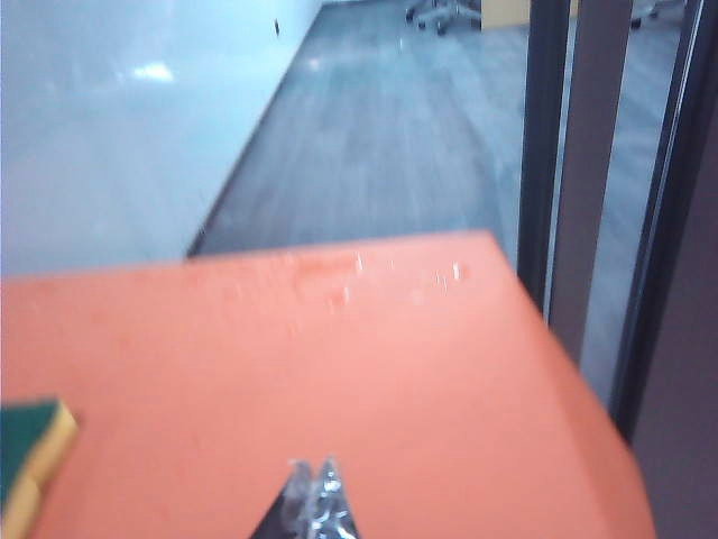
Prompt: From this vantage point, how far off is the spot at pixel <258, 340> in meters?
Response: 0.406 meters from the camera.

Prompt: How far is the spot at pixel <417, 500> from where the picture was taken in meters?
Response: 0.282 meters or so.

Prompt: Which is closer: the spot at pixel <643, 337>, the spot at pixel <7, 398>?
Response: It's the spot at pixel <7, 398>.

Prompt: What's the z-distance of the spot at pixel <31, 370> from the camera in meters?
Response: I'd say 0.411 meters.

Prompt: distance from camera to the spot at pixel <642, 386> in meters?
Response: It's 0.612 meters away.

Prompt: Camera distance of the spot at pixel <413, 440> in meters?
Response: Depth: 0.313 meters.

Prompt: how far is the spot at pixel <417, 500> from the spot at pixel <642, 386> in real life
(in meters)
Response: Roughly 0.447 meters.

Prompt: The spot at pixel <643, 337> and the spot at pixel <258, 340>: distance in meters?
Response: Looks like 0.427 meters.

